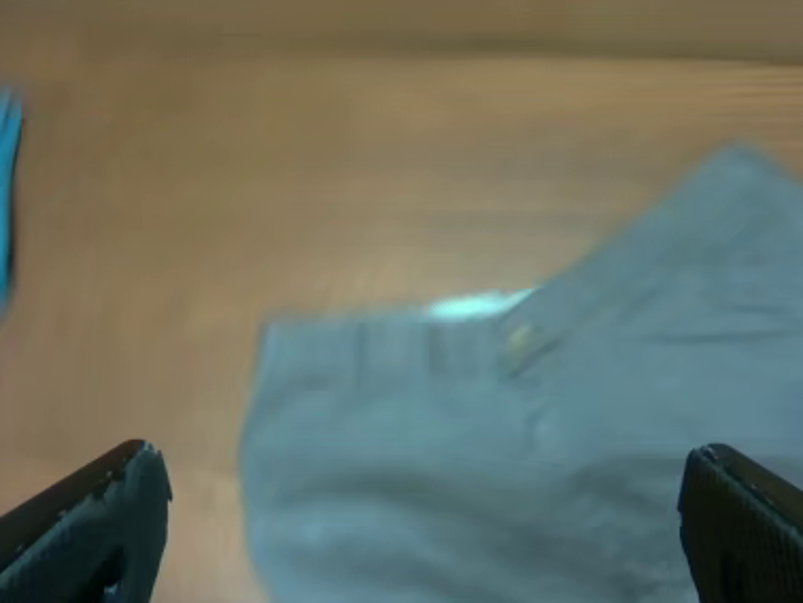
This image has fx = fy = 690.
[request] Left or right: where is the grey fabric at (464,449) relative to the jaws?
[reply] right
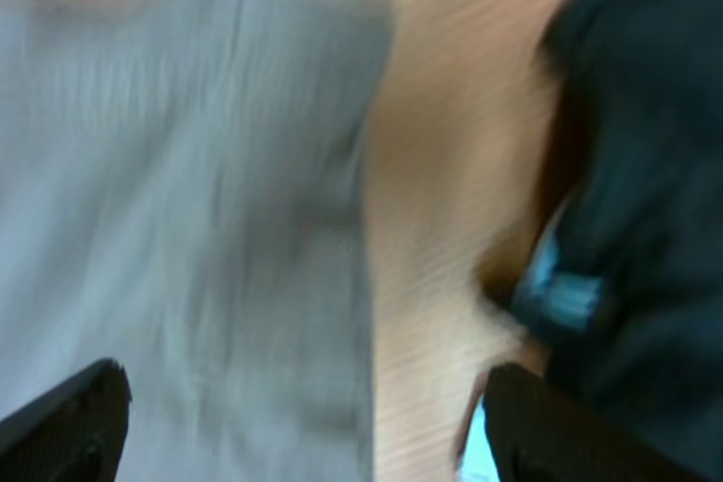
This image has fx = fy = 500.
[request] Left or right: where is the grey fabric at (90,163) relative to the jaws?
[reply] left
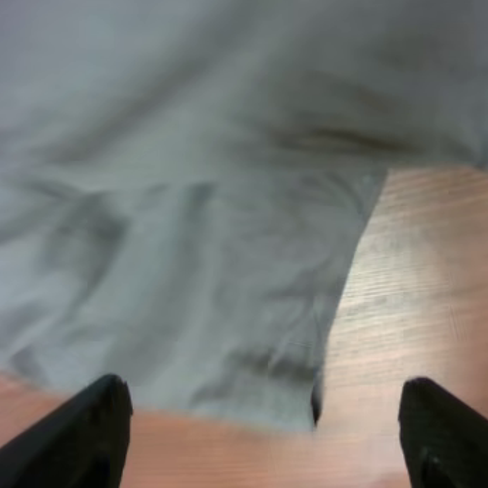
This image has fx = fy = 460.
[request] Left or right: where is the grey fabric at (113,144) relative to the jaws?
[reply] left
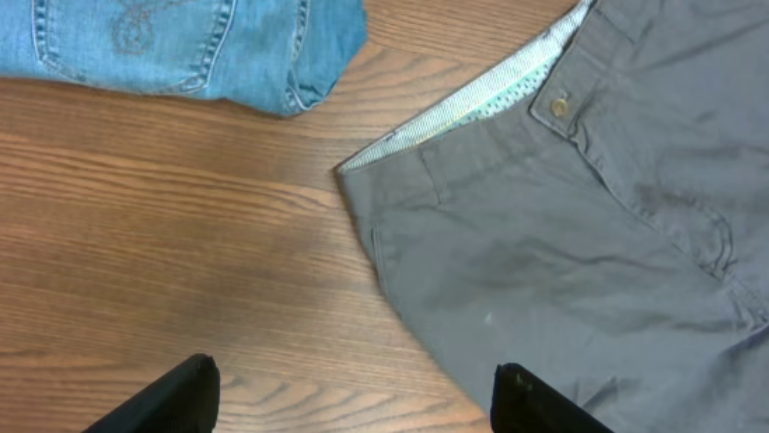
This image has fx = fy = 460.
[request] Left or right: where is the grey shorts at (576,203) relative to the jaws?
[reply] right
